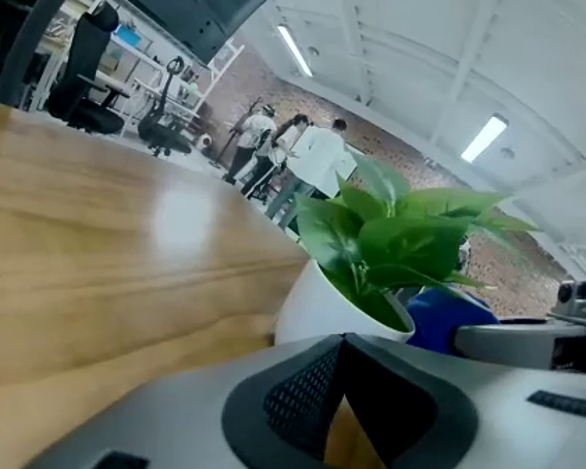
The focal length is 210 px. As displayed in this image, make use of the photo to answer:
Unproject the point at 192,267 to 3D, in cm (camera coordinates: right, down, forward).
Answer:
(-9.7, 3.1, 19.9)

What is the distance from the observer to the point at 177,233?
0.762 feet

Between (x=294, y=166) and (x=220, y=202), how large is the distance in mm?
2618

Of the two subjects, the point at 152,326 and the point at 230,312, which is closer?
the point at 152,326

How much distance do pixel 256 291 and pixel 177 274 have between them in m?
0.083

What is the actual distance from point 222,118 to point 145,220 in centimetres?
456.7

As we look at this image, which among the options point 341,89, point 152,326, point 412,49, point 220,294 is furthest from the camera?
point 341,89

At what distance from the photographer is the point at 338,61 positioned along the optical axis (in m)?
2.840

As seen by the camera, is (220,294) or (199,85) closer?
(220,294)

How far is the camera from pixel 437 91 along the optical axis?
2012mm

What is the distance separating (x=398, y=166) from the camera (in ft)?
10.559

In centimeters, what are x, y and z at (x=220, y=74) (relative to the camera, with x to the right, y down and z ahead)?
(-114.6, -229.9, 266.1)

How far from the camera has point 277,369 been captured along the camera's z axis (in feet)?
0.227

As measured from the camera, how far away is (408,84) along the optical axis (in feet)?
7.570

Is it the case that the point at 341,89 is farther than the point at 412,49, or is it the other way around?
the point at 341,89

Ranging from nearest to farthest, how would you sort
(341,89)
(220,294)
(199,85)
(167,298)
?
(167,298) < (220,294) < (199,85) < (341,89)

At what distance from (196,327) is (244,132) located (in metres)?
3.392

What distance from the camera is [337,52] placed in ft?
8.609

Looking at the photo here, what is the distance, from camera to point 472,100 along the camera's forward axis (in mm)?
1691

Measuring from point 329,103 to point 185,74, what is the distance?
8.273 ft

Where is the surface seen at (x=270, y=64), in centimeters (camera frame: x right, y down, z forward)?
(-58.5, -336.8, 361.0)

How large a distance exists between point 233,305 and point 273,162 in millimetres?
2865

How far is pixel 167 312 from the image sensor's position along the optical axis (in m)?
0.140
